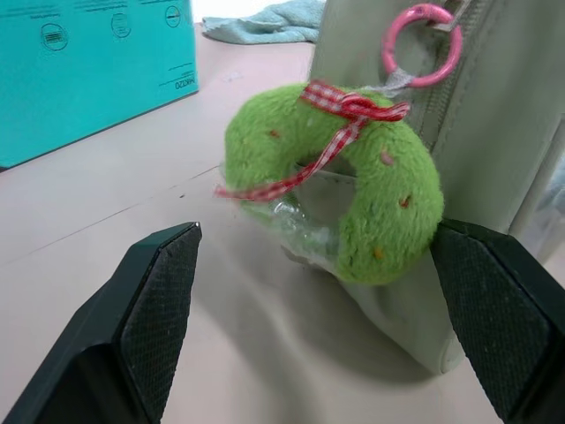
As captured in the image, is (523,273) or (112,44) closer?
(523,273)

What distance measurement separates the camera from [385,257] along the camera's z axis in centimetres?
9.6

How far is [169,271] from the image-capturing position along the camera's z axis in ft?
0.258

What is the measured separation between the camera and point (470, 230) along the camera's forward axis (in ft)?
0.274

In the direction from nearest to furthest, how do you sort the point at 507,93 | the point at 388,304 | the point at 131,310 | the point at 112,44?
the point at 131,310 → the point at 507,93 → the point at 388,304 → the point at 112,44

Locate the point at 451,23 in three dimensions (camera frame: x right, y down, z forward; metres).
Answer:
(0.047, -0.053, 0.095)

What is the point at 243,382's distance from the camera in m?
0.138

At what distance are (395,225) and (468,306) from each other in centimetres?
2.6

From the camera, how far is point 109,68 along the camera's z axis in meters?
0.283

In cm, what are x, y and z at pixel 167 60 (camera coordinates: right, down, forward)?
(-10.8, -14.3, 32.3)

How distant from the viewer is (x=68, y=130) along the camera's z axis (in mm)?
274

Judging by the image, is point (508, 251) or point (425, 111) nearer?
point (508, 251)

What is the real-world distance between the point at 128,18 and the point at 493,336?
1.071 ft

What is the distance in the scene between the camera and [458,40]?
9.5cm

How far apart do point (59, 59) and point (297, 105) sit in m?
0.237

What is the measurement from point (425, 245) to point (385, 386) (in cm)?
7.6

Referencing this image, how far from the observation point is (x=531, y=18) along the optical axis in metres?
0.084

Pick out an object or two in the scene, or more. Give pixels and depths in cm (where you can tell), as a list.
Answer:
- green plush keychain (353,189): 10.6 cm
- pink ring (423,45)
